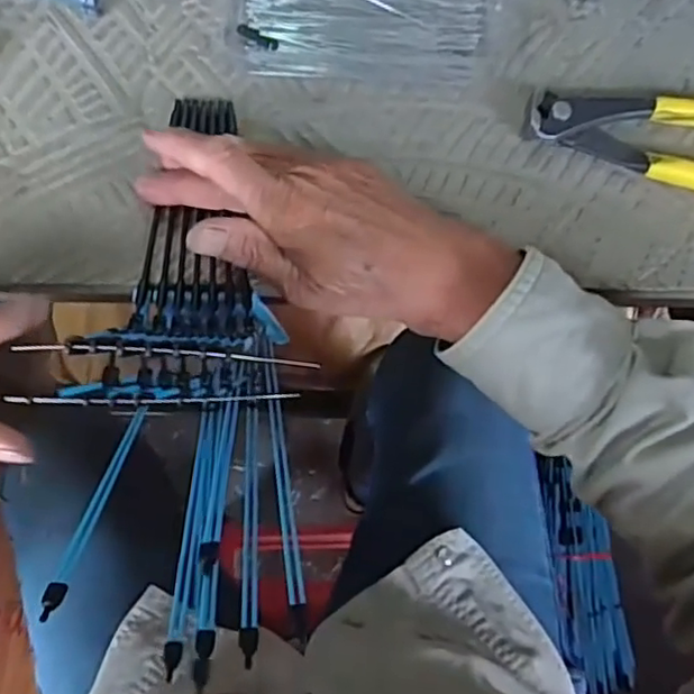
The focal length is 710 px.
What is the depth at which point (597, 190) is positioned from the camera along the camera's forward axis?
0.37 m

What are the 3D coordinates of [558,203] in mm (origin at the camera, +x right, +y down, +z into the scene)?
(106, -72, 365)

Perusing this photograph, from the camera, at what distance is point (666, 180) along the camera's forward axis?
364mm

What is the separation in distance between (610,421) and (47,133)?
0.984 ft

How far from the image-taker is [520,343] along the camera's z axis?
0.984 feet

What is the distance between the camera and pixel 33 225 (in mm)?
341

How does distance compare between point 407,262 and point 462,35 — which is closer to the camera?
point 407,262

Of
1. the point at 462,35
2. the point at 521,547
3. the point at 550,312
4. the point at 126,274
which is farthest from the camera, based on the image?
the point at 521,547

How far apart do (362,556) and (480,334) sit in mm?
304

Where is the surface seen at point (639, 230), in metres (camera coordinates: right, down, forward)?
(0.146, -0.058, 0.366)

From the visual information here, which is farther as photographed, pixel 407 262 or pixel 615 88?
pixel 615 88

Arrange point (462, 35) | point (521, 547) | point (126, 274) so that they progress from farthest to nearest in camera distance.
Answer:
point (521, 547), point (462, 35), point (126, 274)

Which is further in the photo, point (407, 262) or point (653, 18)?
point (653, 18)

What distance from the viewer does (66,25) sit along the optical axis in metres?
0.37

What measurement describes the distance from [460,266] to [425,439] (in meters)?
0.25

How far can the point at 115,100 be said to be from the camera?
359mm

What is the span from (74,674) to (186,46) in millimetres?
423

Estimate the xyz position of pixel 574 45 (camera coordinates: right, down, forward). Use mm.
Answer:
(120, -160, 389)

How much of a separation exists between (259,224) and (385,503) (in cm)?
31.1

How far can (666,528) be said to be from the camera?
0.29 metres

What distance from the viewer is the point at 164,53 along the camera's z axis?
36.8 centimetres

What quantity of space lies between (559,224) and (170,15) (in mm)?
231

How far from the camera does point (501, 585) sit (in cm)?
49.4
